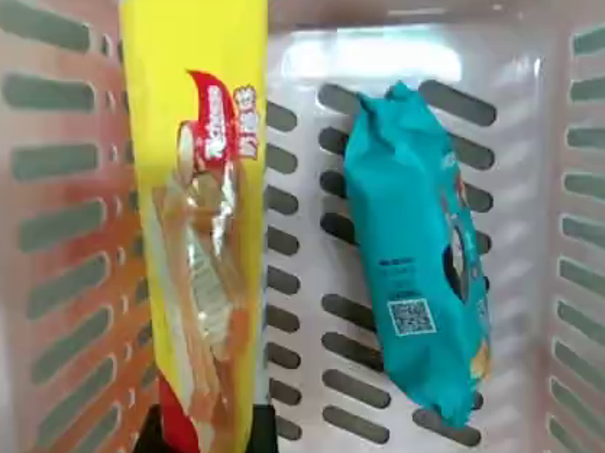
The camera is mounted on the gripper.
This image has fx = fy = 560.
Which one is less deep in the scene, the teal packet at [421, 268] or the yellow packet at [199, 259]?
yellow packet

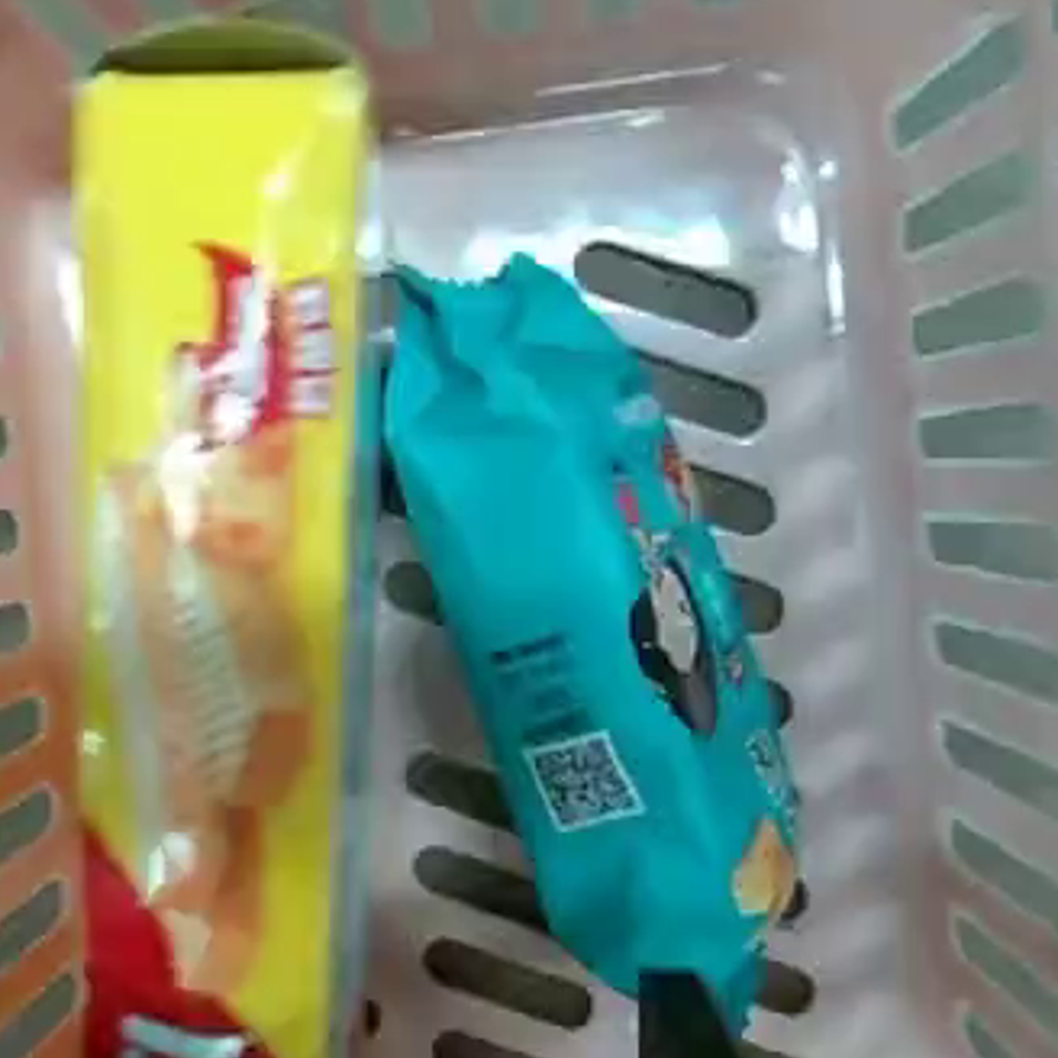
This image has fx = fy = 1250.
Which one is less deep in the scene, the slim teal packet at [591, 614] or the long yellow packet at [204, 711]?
long yellow packet

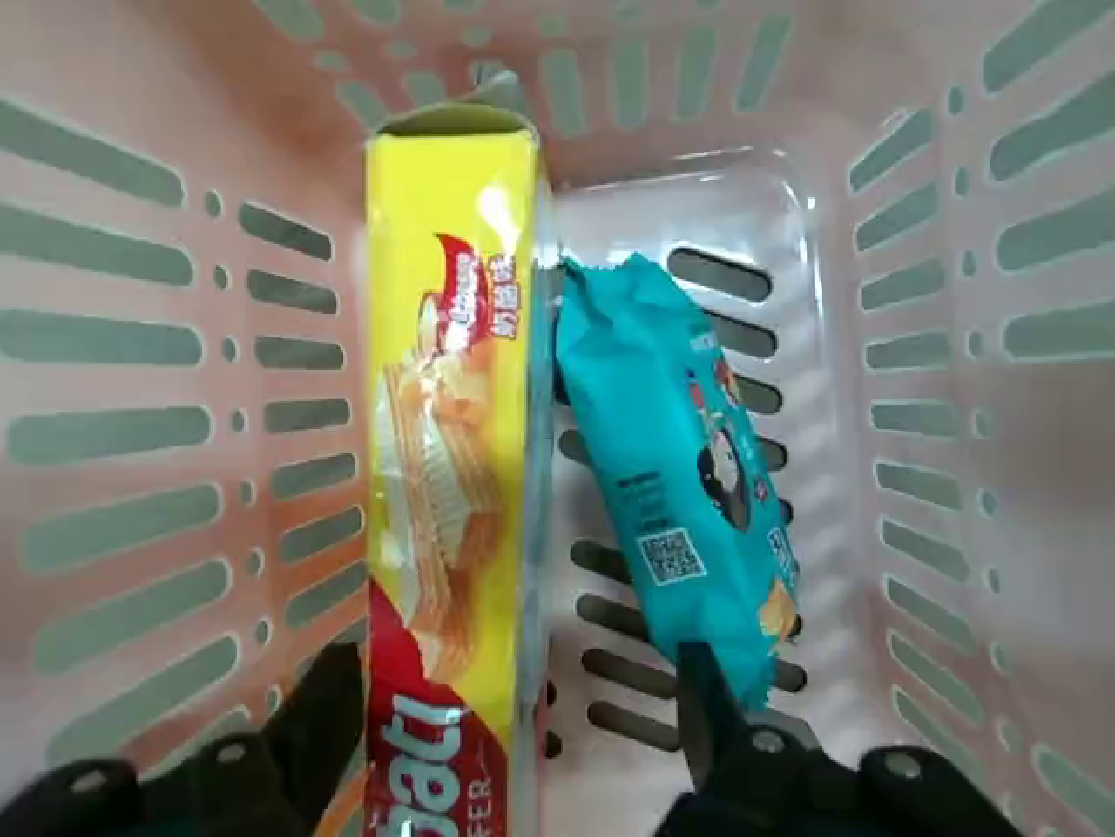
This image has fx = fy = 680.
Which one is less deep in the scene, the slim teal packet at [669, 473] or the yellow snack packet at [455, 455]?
yellow snack packet

